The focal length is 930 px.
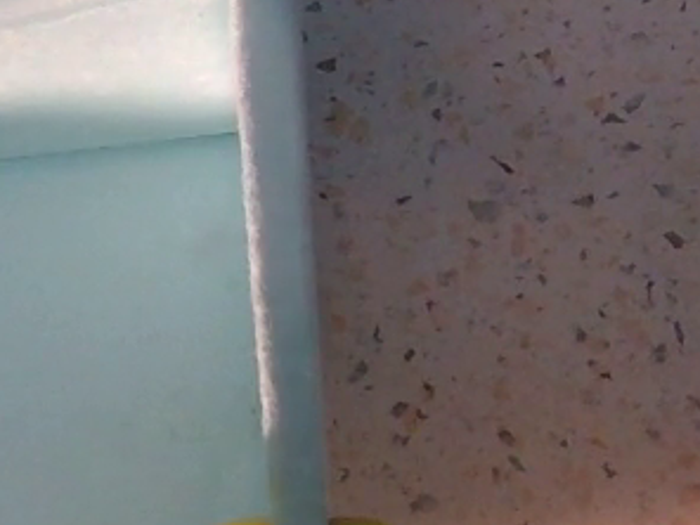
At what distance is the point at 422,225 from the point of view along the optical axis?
5.44 inches

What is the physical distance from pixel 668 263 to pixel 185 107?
72mm

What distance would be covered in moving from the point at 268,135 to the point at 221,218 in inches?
2.25

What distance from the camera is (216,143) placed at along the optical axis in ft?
0.426

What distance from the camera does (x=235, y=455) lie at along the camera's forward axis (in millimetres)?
125

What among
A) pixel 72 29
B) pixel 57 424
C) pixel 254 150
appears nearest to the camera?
pixel 254 150

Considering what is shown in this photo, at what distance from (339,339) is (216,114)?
0.037 meters

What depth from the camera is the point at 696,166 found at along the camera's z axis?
0.139 m

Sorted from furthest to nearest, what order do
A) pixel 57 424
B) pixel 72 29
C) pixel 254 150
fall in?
1. pixel 57 424
2. pixel 72 29
3. pixel 254 150

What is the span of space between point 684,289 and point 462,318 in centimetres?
3.2

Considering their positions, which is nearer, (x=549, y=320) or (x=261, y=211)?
(x=261, y=211)

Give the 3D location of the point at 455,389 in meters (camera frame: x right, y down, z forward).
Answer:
(0.015, 0.018, 0.135)

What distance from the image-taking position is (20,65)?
0.103 m

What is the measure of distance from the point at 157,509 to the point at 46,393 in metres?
0.022

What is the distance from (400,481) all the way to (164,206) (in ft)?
0.168

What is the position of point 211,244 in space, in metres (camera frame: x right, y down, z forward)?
(-0.019, -0.003, 0.128)

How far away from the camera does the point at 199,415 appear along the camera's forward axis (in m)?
0.125

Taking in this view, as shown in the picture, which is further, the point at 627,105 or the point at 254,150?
the point at 627,105

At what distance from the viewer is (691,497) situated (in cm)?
13.2

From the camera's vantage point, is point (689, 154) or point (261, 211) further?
point (689, 154)

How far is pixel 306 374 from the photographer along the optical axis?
0.248ft

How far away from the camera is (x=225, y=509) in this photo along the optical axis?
0.124 meters

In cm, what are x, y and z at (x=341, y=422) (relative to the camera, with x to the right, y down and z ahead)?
(-0.1, 2.3, 13.4)
